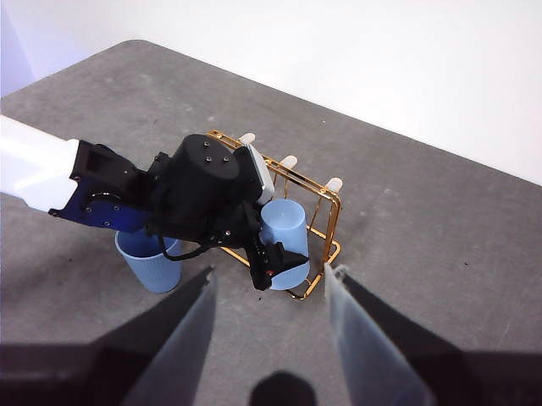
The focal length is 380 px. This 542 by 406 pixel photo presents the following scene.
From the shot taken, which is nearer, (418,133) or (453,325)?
(453,325)

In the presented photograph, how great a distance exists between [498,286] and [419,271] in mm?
123

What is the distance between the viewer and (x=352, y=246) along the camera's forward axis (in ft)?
2.12

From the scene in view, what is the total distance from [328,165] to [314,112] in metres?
0.19

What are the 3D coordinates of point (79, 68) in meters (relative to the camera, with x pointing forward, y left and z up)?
(0.958, 0.495, 0.333)

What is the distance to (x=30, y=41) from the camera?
4.366 feet

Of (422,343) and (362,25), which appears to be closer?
(422,343)

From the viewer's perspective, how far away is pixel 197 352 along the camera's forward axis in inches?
4.16

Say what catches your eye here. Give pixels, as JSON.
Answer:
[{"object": "rack", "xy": [327, 222]}]

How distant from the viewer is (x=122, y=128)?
2.658 ft

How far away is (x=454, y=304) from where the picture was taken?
22.94 inches

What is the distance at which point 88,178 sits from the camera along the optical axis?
0.32 m

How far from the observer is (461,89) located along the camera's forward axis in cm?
74.4

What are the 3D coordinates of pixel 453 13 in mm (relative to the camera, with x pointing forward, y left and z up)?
(670, -307, 330)

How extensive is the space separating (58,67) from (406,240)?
4.330 ft

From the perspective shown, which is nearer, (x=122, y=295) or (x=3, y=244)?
(x=122, y=295)

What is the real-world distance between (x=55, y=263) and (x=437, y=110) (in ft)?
2.48

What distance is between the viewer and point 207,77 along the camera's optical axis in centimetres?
97.4
